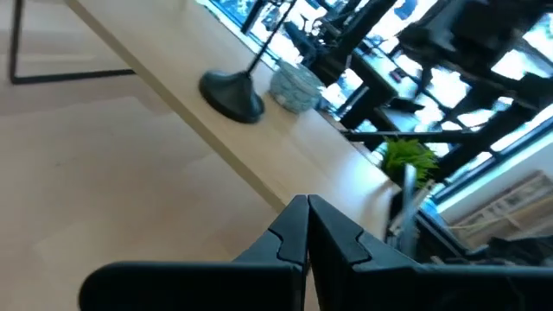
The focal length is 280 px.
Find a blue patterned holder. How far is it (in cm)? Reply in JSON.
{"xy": [296, 85], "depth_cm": 31.5}
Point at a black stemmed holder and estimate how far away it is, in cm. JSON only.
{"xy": [227, 91], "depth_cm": 25.1}
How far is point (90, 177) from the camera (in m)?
0.295
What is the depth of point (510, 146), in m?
2.871
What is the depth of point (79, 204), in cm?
27.1
